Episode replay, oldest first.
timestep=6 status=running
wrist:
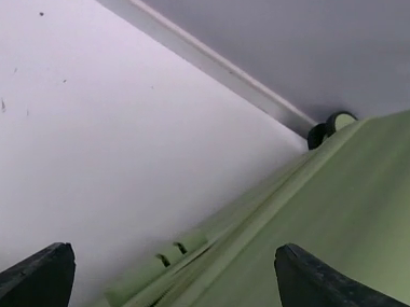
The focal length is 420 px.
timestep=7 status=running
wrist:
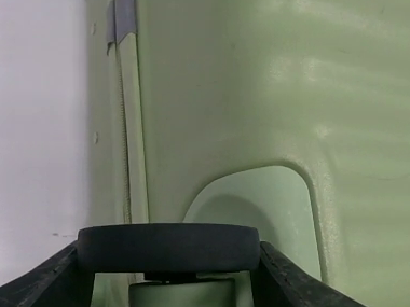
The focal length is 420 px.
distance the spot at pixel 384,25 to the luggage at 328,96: 7 cm.
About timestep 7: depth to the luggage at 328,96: 20 cm.
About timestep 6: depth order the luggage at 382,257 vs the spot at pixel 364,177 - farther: The spot at pixel 364,177.
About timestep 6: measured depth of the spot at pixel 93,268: 35 cm.
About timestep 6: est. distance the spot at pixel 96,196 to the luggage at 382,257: 24 cm.
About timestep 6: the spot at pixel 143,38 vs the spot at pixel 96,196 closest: The spot at pixel 96,196.
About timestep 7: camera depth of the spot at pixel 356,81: 21 cm.
